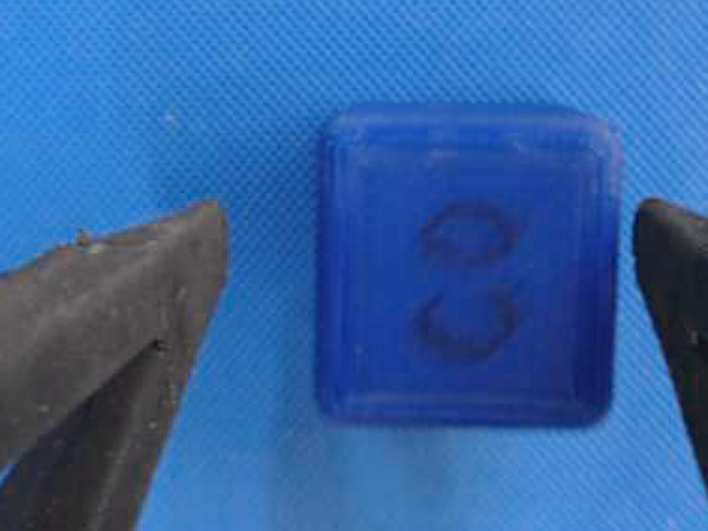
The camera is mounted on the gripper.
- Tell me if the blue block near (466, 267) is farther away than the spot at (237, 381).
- no
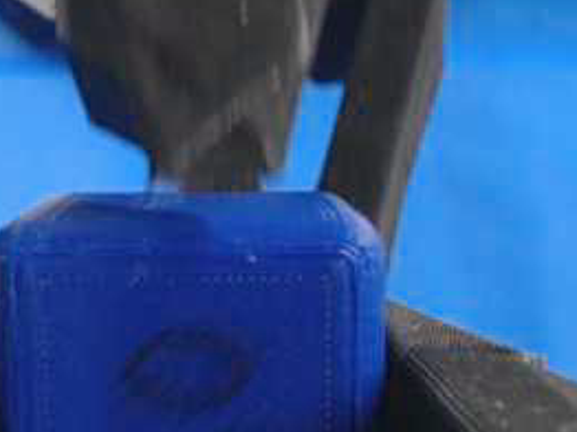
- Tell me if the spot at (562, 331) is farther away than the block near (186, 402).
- yes
